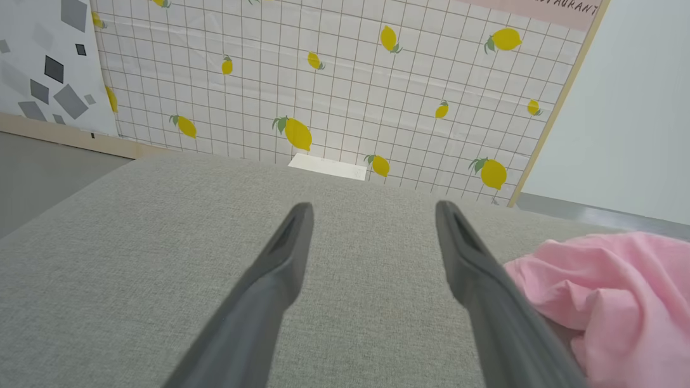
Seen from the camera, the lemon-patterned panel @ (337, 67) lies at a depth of 796 mm.
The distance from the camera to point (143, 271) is 241 mm.
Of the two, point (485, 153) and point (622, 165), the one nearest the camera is point (485, 153).
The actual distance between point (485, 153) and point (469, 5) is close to 381 mm.
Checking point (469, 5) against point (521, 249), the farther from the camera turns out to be point (469, 5).
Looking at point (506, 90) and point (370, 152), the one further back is point (370, 152).
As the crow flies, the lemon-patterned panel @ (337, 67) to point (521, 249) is 647 mm.
